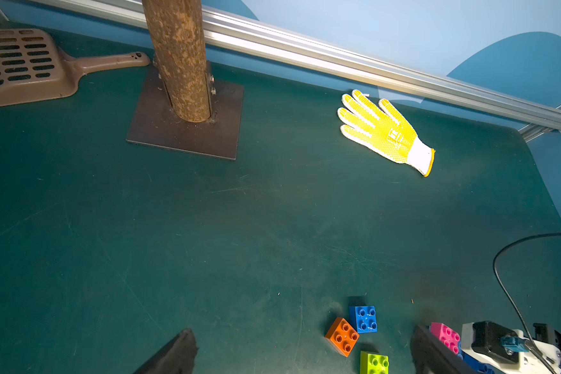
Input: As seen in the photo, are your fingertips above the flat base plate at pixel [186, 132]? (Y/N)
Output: N.
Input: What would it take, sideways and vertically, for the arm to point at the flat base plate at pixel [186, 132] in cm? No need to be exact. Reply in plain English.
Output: The end effector points straight at the flat base plate at pixel [186, 132] after shifting 18 centimetres to the left and 3 centimetres up.
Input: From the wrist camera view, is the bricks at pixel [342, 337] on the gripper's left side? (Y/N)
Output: N
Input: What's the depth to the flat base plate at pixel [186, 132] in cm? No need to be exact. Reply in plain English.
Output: The camera sees the flat base plate at pixel [186, 132] at a depth of 32 centimetres.
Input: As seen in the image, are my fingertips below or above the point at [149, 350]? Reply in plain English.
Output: In the image, the fingertips are above the point at [149, 350].
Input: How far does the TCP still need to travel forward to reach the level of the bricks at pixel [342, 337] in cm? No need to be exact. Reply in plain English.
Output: The forward distance from the fingertips along the tool axis to the bricks at pixel [342, 337] is 11 centimetres.
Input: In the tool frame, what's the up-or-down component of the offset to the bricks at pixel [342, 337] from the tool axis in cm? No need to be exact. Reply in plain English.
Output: The gripper-frame vertical offset from the gripper line to the bricks at pixel [342, 337] comes out to 18 centimetres down.
